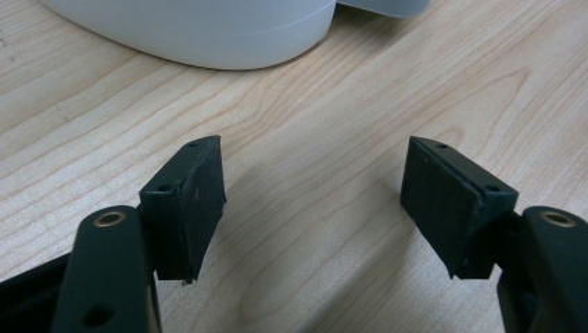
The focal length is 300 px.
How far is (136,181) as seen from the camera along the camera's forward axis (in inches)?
4.22

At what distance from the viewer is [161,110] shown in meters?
0.12

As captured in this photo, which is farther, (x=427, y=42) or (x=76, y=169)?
(x=427, y=42)

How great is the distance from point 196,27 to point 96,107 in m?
0.05

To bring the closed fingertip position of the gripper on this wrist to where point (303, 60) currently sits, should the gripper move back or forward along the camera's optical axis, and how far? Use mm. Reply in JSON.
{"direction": "forward", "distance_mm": 21}

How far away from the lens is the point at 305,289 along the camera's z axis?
0.303ft

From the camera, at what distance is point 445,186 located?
0.07 m

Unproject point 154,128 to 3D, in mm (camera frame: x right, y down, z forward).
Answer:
(-54, -15, 117)

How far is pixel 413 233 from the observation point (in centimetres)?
10.0

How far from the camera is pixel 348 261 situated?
0.10 meters

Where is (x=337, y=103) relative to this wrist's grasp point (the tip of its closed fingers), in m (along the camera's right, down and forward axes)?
(0.008, -0.028, 0.012)

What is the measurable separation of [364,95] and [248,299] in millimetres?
89

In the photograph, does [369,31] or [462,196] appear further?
[369,31]

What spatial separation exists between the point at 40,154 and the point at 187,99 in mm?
57

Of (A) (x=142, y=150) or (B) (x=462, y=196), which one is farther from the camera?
(A) (x=142, y=150)

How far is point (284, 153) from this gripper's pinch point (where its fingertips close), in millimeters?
15

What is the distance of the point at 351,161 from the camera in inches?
4.40

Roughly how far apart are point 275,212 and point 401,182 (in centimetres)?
4.7

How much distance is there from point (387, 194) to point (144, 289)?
8.2cm

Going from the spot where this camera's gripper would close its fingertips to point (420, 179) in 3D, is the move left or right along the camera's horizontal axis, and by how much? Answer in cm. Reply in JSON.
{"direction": "right", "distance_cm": 2.5}

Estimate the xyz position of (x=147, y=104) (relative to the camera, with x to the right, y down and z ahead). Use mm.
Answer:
(-59, -25, 122)

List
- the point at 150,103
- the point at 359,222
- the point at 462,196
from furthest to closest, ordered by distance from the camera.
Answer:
the point at 150,103 > the point at 359,222 > the point at 462,196

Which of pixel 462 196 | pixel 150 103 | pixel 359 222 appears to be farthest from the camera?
pixel 150 103

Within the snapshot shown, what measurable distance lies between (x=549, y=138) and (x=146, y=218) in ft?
0.47

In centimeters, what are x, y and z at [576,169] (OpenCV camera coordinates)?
(10.5, 0.1, 11.1)

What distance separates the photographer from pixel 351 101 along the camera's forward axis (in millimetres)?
124

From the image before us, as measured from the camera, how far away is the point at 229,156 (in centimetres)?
11.2
